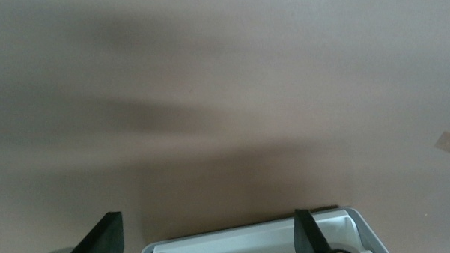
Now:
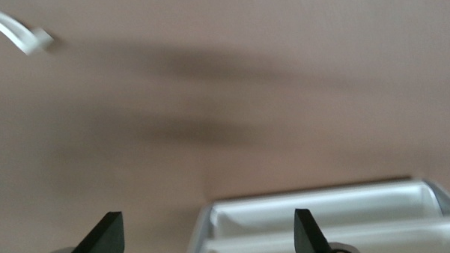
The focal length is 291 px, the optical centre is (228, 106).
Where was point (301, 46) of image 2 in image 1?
[237, 94]
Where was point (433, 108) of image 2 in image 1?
[356, 147]
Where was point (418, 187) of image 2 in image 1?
[343, 217]
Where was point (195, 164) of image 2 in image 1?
[131, 208]
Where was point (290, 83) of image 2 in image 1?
[226, 128]
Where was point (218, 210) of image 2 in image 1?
[157, 252]
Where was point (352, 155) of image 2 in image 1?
[286, 191]
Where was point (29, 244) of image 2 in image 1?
out of view
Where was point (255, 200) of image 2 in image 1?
[195, 238]
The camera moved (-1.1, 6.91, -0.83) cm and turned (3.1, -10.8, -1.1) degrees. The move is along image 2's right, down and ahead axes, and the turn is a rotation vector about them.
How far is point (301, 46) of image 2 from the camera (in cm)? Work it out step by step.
Match in image 1: (237, 94)
Lens distortion: small
Without the rotation = (237, 94) rotated by (-3.1, 10.8, 1.1) degrees = (293, 110)
Parallax in y = 110 - 46 = 64 px
Pixels from centre = 110 - 106 = 4 px
Depth = (focal length · move down - pixels from centre · move ahead) / parallax = (291 · 6.91 - 4 · (-0.83)) / 64 = (2010.81 - (-3.32)) / 64 = 2014.13 / 64 = 31.5 cm
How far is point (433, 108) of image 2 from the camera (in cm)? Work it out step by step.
Match in image 1: (356, 147)
Lens distortion: small
Without the rotation = (356, 147) rotated by (-3.1, 10.8, 1.1) degrees = (429, 172)
Parallax in y = 172 - 108 = 64 px
Pixels from centre = 172 - 106 = 66 px
Depth = (focal length · move down - pixels from centre · move ahead) / parallax = (291 · 6.91 - 66 · (-0.83)) / 64 = (2010.81 - (-54.78)) / 64 = 2065.59 / 64 = 32.3 cm
